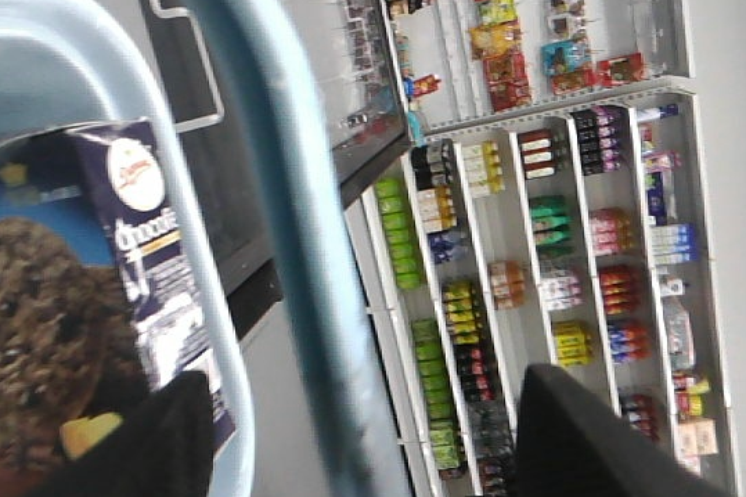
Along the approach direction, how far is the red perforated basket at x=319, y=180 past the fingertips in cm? Not in frame.
